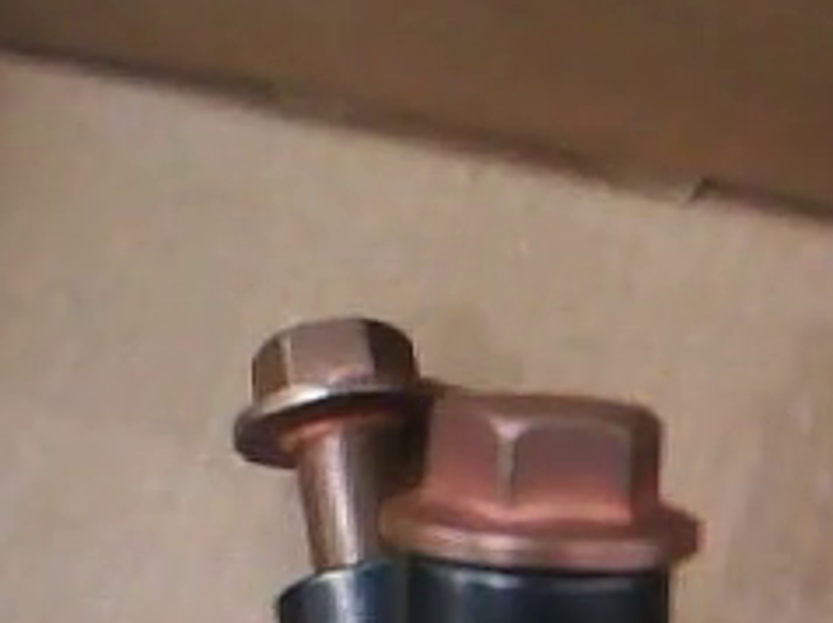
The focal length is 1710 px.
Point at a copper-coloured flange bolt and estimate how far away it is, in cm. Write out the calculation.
Pixel: (540, 481)
Opposite edges: (538, 570), (548, 395)
Size in pixels = sqrt((548 - 538)**2 + (570 - 395)**2) = 175 px
Real size ~ 1.1 cm
Distance from the camera = focal length * real size / size in pixels = 1710 * 1.1 / 175 = 10.7 cm
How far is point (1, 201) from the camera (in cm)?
17.6
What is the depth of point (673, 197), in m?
0.164
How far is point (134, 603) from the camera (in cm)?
16.0
